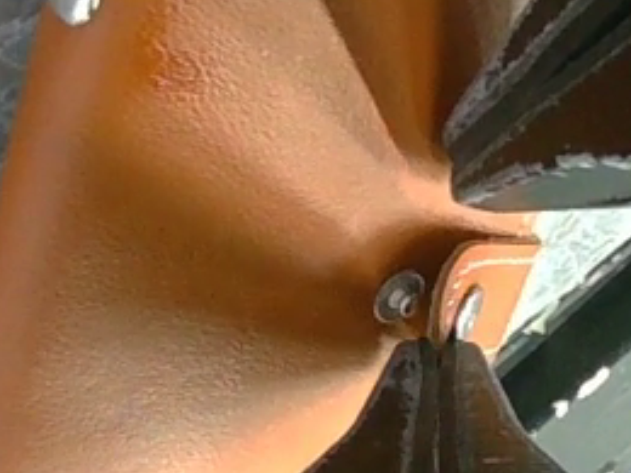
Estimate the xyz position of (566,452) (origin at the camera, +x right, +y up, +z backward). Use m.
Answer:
(0.059, -0.050, -0.239)

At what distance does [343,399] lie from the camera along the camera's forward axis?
152mm

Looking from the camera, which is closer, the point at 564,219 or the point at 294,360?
the point at 294,360

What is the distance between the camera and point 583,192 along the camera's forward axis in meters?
0.11

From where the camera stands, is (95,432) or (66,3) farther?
(95,432)

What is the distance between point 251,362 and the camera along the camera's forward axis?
0.460 feet

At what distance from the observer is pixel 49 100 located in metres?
0.11

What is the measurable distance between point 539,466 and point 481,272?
54 millimetres

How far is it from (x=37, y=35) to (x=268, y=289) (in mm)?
42

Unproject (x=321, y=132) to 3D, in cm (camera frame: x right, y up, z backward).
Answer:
(0.1, 1.2, -12.6)

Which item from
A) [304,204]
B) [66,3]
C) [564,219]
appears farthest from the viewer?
[564,219]

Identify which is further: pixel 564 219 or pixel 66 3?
pixel 564 219

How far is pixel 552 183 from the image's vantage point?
109 mm

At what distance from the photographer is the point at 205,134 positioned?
0.389 feet

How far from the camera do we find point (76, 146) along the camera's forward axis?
11.4cm

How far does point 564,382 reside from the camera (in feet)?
0.73

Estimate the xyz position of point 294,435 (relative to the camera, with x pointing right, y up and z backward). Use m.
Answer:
(-0.002, -0.028, -0.151)

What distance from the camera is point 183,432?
0.463ft

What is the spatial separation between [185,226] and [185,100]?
1.6cm

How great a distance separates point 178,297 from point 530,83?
0.166 feet

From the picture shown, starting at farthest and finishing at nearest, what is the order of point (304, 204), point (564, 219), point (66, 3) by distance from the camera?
1. point (564, 219)
2. point (304, 204)
3. point (66, 3)
